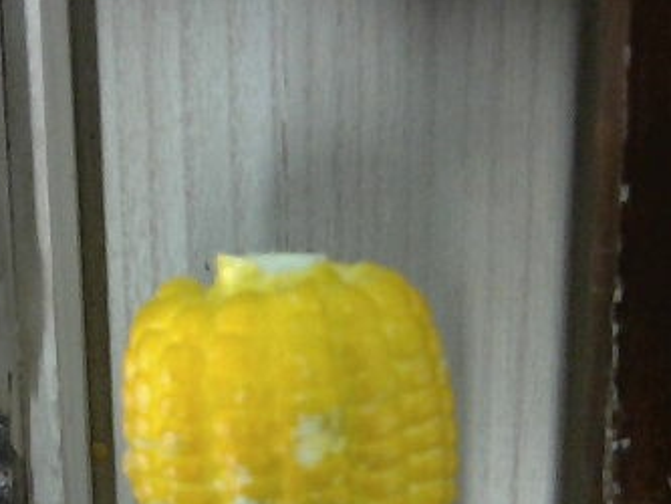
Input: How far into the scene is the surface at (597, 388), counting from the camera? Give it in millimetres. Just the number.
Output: 182
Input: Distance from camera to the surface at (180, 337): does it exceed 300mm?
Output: nope
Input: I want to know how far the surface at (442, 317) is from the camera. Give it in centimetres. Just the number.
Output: 26.5
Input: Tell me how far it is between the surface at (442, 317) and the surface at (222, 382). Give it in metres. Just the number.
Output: 0.143
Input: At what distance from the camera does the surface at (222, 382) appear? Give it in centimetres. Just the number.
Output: 12.9
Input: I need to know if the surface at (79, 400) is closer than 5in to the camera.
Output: nope
